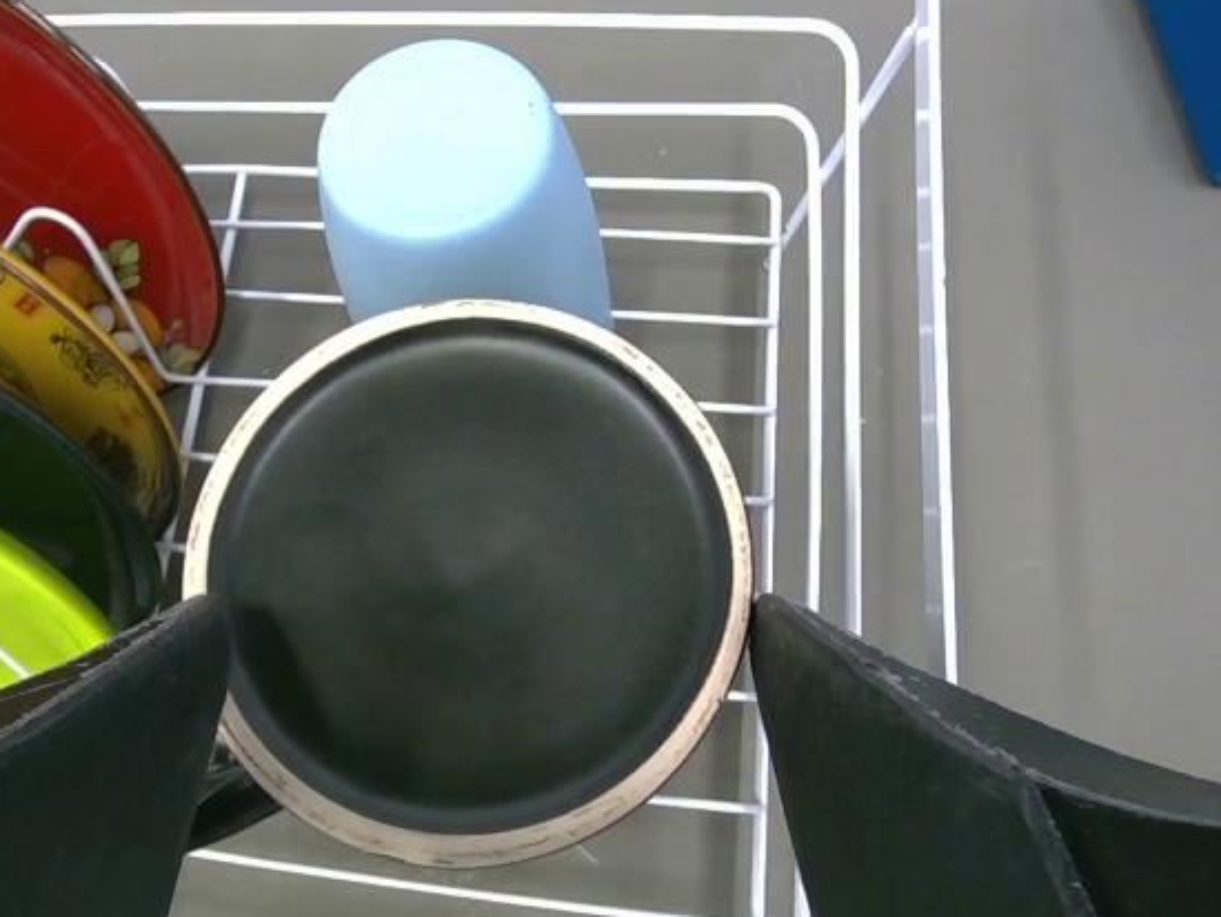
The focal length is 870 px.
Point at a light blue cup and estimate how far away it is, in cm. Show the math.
Pixel: (453, 194)
Opposite edges: (320, 184), (584, 184)
Span in the image = 584 - 320 = 264 px
True span ≈ 6.0 cm
Distance = focal length * true span / span in the image = 870 * 6.0 / 264 = 19.8 cm
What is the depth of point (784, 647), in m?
0.133
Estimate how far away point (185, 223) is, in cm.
24.7
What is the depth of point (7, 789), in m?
0.081
